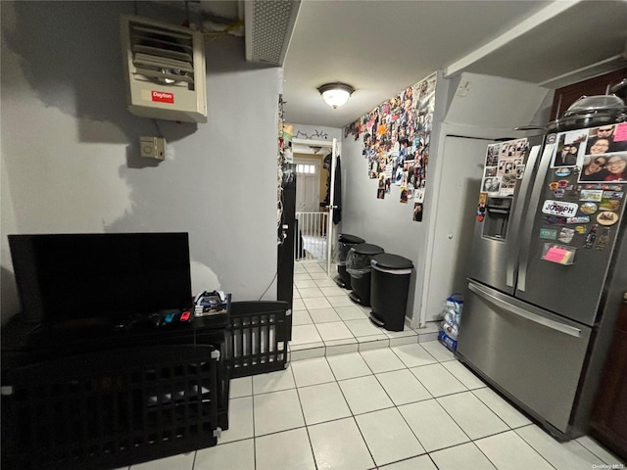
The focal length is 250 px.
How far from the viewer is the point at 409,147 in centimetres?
254

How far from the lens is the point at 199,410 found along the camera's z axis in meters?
1.33

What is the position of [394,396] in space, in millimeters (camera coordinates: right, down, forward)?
(569, 1135, 1760)

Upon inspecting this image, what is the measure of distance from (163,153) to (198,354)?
1.19 meters

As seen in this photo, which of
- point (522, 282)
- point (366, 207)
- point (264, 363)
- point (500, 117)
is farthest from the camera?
point (366, 207)

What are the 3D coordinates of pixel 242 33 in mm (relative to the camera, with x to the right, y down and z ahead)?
(-438, -1242, 1542)

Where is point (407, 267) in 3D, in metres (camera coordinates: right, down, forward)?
(0.89, 0.31, 2.37)

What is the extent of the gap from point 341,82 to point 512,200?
180cm

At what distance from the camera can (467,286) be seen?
2.02 meters

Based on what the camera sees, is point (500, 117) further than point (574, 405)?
Yes

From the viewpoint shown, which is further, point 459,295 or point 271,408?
point 459,295

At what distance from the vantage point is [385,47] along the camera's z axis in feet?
5.82

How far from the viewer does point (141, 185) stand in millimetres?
1567

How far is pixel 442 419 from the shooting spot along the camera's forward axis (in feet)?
5.20

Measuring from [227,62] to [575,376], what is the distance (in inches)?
108

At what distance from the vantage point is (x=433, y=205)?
7.48ft

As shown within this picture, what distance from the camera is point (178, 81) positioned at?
128cm

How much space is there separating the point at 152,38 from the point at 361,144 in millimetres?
2831

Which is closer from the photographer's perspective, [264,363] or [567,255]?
[567,255]

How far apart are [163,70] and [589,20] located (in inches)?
89.3

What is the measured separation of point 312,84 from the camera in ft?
8.20

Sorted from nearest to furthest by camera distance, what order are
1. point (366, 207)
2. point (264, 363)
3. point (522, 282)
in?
1. point (522, 282)
2. point (264, 363)
3. point (366, 207)

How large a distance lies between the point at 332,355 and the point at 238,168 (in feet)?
5.65
